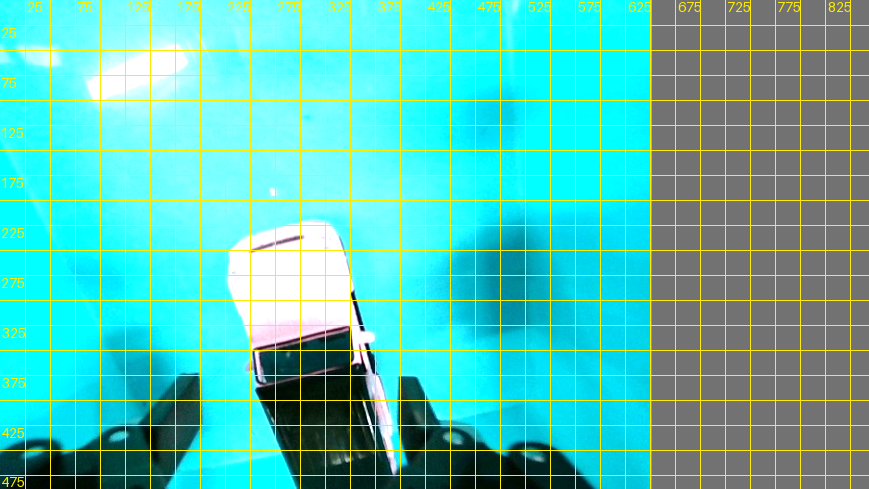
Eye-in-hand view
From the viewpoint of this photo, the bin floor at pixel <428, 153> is 18.1 centimetres away.
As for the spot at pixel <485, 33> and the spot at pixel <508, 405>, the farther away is the spot at pixel <508, 405>.
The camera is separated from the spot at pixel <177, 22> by 16.1 centimetres.
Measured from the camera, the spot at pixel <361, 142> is 17.9 centimetres away.
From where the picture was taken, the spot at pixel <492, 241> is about 19.5 centimetres away.
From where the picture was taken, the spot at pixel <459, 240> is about 19.5 centimetres away.
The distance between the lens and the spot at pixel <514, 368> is 22.0 centimetres.
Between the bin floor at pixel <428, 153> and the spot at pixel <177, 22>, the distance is 12.0 centimetres.
